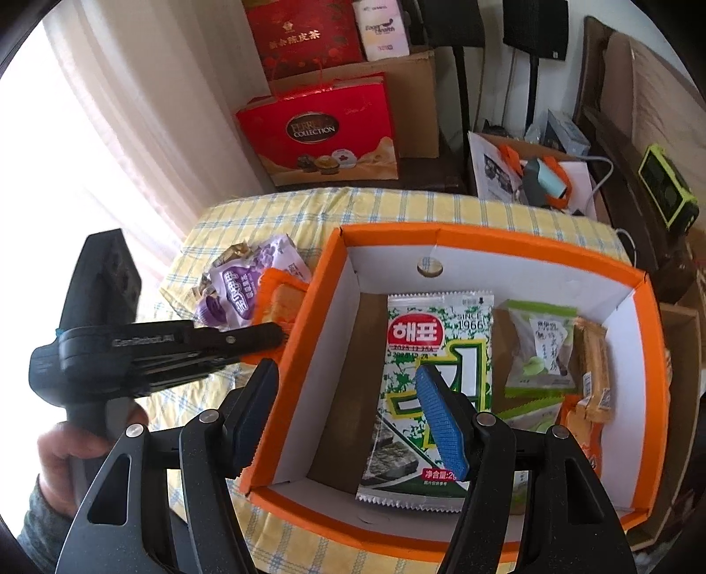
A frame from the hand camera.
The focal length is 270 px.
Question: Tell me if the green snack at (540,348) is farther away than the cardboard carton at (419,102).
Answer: No

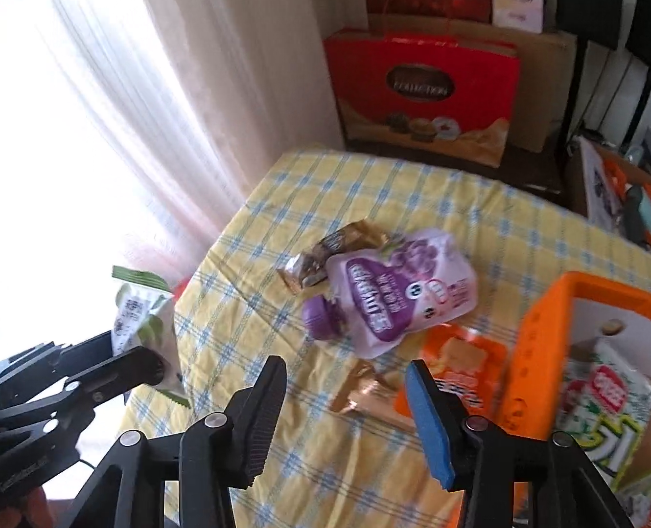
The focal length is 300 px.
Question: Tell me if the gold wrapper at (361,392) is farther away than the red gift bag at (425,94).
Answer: No

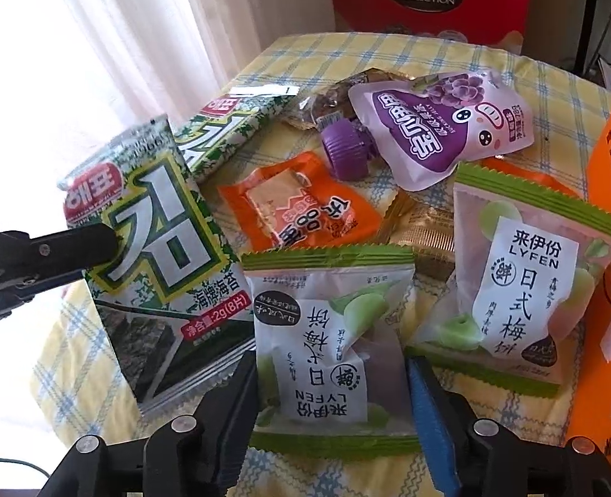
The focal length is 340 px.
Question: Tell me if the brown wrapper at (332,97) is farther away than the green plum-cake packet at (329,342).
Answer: Yes

